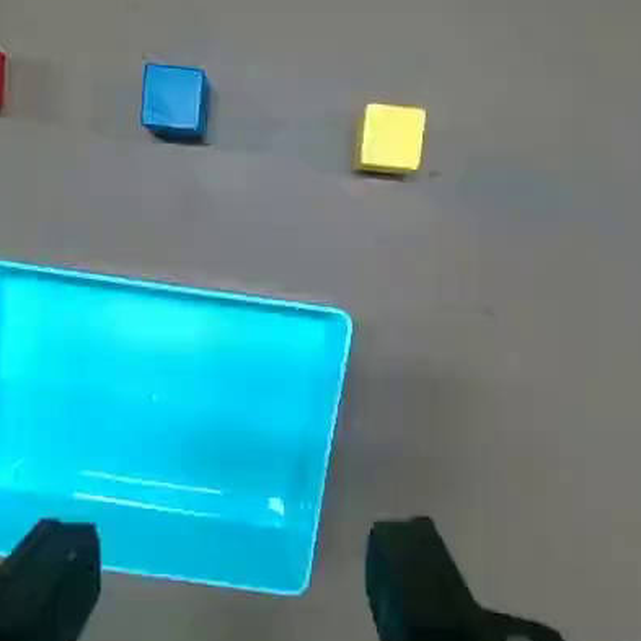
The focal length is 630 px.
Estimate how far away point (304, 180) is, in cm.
56.8
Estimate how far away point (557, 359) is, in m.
0.594
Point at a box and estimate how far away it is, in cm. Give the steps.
Position in the image: (134, 560)
Edges: (106, 569), (147, 283)
Span in the image = sqrt((147 - 106)^2 + (569 - 283)^2) = 289 px
True span: about 25.0 cm
Depth = focal length * true span / span in the image = 630 * 25.0 / 289 = 54.5 cm
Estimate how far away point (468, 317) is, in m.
0.587
